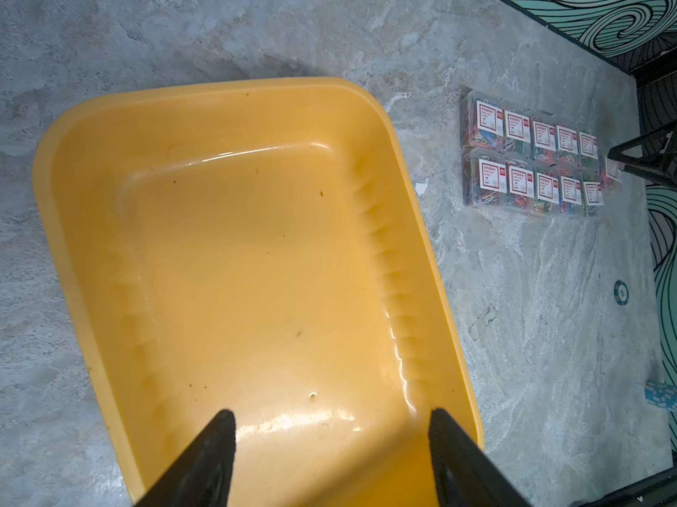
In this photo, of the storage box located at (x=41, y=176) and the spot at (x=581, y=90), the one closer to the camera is the storage box located at (x=41, y=176).
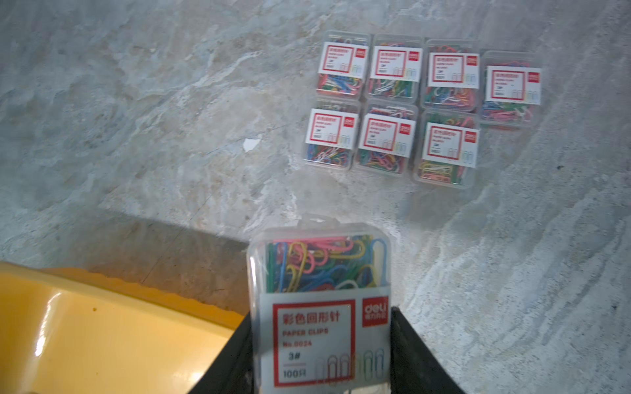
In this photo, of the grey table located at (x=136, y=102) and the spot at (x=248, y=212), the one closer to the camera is the spot at (x=248, y=212).
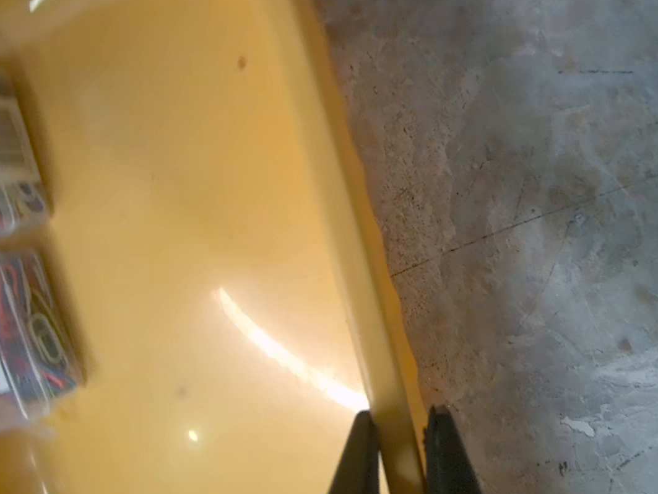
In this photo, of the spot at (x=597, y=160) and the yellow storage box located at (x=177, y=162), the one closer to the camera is the spot at (x=597, y=160).
